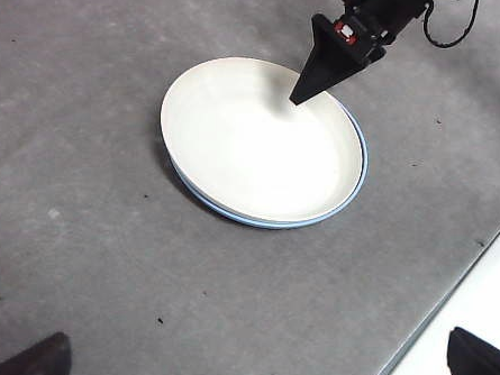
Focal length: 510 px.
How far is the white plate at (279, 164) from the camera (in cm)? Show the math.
Actual size ≈ 20.6 cm
Edges: (172, 86), (348, 202)
Size in the image = √((348 − 172)² + (202 − 86)²) = 211 px
Depth = focal length × actual size ÷ size in the image = 510 × 20.6 ÷ 211 = 49.8 cm
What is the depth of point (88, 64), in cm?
54.6
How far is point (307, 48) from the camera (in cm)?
62.6
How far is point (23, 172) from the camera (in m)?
0.461
